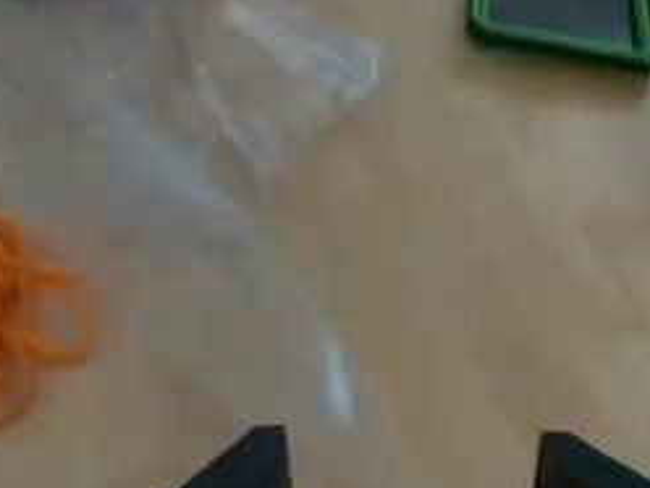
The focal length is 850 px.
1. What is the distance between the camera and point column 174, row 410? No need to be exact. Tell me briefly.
The distance between the lens and point column 174, row 410 is 35cm.
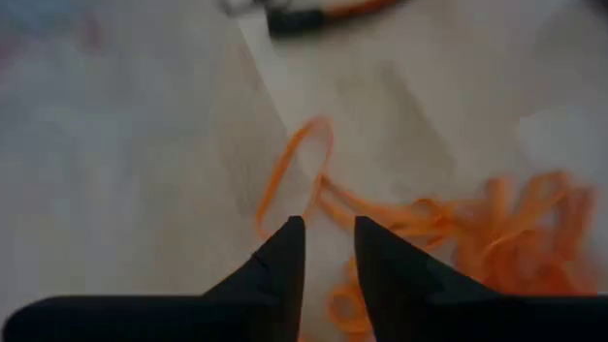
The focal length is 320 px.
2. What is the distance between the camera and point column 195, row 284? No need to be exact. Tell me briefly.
The distance between the lens and point column 195, row 284 is 17cm.
